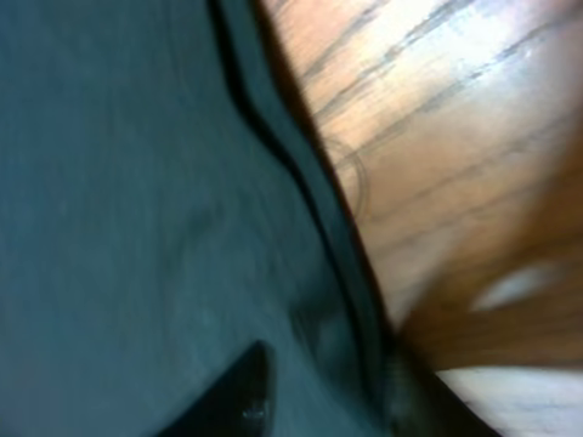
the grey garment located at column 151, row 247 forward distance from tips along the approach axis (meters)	0.028
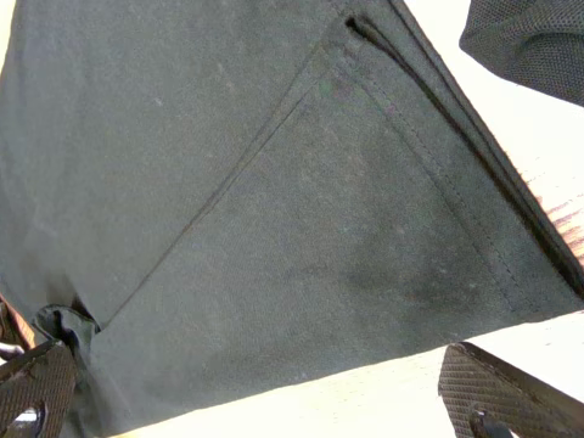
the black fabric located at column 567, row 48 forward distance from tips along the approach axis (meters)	0.053
